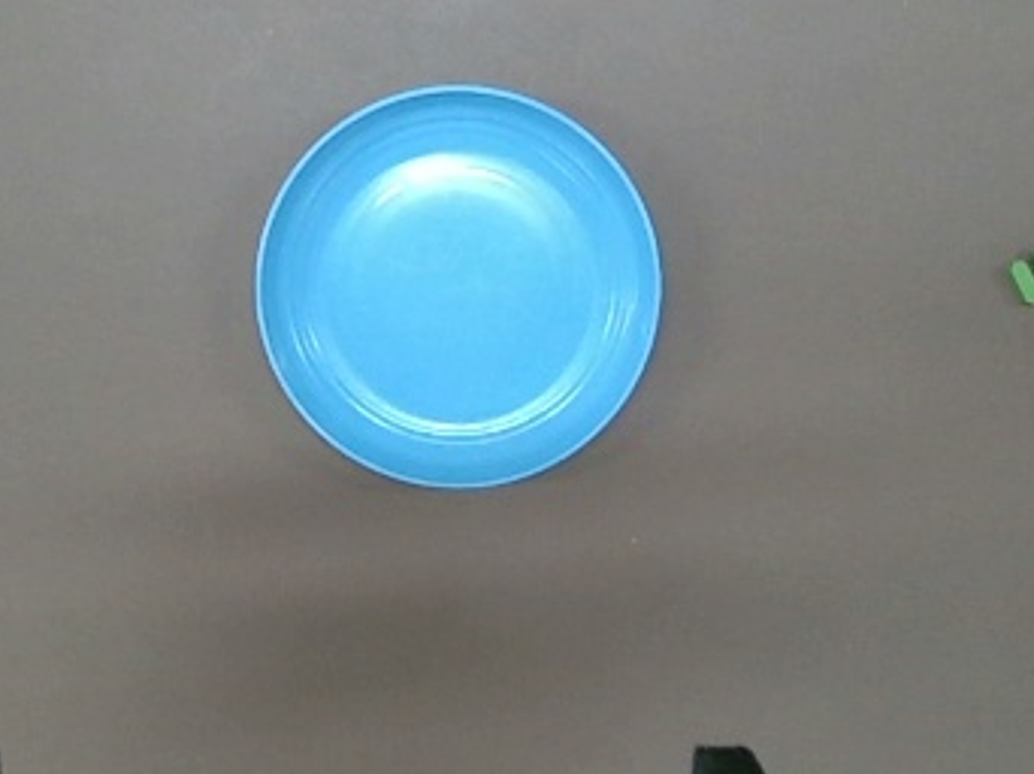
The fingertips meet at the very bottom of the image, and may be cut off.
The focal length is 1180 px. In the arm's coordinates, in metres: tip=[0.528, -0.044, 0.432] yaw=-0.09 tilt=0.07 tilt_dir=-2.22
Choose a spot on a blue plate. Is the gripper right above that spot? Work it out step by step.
Blue plate: pixel (458, 285)
Spot straight below the gripper: (435, 325)
Offset right in the image ≈ 0.012 m
Offset up in the image ≈ 0.020 m
Image right, in the arm's axes = (cos(yaw), sin(yaw)) = (cos(-0.09), sin(-0.09)) = (0.996, -0.090)
Image up, in the arm's axes = (-sin(yaw), cos(yaw)) = (0.090, 0.996)
Move = offset right × image right + offset up × image up = 0.012 × (0.996, -0.090) + 0.020 × (0.090, 0.996) = (0.014, 0.019) m
Goal = tip + move = (0.528, -0.044) + (0.014, 0.019) = (0.542, -0.025) m
Length of the move = √(0.014² + 0.019²) = 0.024 m
Lined up (within 0.02 m)? 0.024 ≥ 0.02, so no
